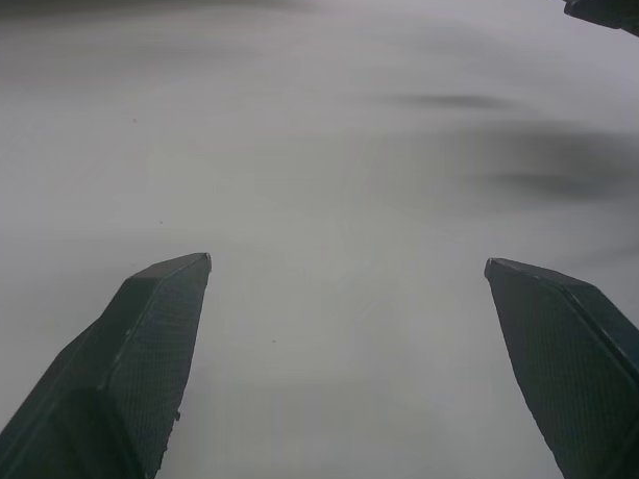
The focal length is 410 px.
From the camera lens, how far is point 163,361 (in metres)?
0.072

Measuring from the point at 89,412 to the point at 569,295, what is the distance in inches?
3.09

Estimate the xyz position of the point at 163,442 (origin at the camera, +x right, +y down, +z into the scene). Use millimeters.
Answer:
(-27, 35, 71)

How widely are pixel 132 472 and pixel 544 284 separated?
78 millimetres

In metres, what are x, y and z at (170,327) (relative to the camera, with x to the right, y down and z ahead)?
(-0.027, 0.016, 0.075)

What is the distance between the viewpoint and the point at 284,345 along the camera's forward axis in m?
0.105

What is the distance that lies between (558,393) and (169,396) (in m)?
0.069

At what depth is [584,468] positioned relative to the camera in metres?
0.064

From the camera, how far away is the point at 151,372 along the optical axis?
2.65 inches

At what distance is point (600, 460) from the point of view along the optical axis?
0.200ft

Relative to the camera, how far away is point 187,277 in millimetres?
85

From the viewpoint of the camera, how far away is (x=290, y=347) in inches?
4.14

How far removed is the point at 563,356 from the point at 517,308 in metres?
0.017

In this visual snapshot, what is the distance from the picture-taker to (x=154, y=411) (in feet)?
0.224

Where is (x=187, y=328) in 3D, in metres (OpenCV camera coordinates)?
(-0.027, 0.018, 0.084)

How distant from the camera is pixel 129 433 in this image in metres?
0.060
